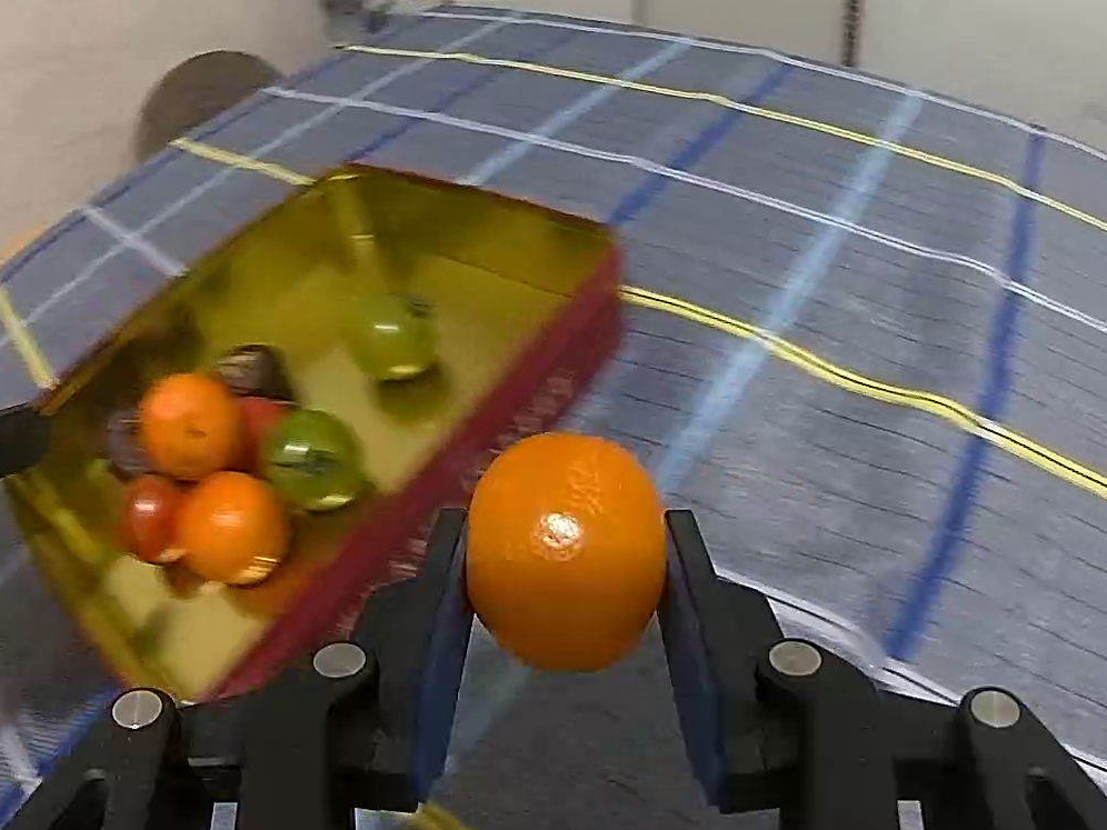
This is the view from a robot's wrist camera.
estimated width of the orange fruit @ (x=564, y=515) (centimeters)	3.1
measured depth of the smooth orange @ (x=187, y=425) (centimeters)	20.8
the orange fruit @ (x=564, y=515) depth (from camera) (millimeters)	99
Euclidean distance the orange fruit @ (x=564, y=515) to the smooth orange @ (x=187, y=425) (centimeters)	16.8
